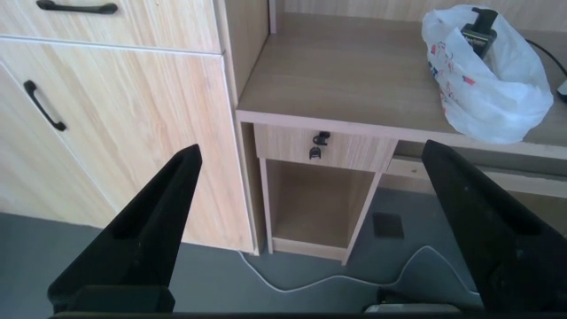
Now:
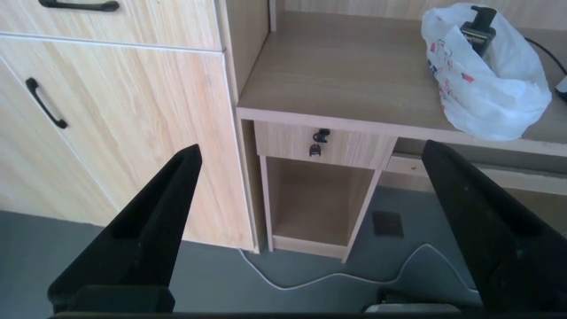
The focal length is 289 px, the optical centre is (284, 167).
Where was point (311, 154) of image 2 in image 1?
[311, 157]
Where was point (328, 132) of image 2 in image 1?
[328, 135]
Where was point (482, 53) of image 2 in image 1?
[483, 55]
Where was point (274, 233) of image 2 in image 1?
[274, 235]
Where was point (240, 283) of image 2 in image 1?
[240, 286]
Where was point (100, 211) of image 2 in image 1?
[99, 213]
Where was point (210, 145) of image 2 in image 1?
[209, 148]
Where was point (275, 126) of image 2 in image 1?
[274, 129]
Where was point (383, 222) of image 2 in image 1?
[383, 224]
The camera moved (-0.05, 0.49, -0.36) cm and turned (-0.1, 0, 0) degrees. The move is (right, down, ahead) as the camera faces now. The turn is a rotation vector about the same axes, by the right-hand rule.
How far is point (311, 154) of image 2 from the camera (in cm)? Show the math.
Same point in image 1: (311, 157)
Lens distortion: small
Without the rotation = (311, 157) rotated by (0.1, 0, 0) degrees = (311, 156)
Shift in y = 156 - 154 = 2 px, too small to triangulate
Depth by eye ~ 60.7 cm
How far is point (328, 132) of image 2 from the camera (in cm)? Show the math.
Same point in image 1: (328, 135)
Lens distortion: small
Without the rotation = (328, 135) rotated by (0.1, 0, 0) degrees = (328, 134)
Shift in y = 134 - 132 = 2 px, too small to triangulate
Depth by eye ~ 56.9 cm
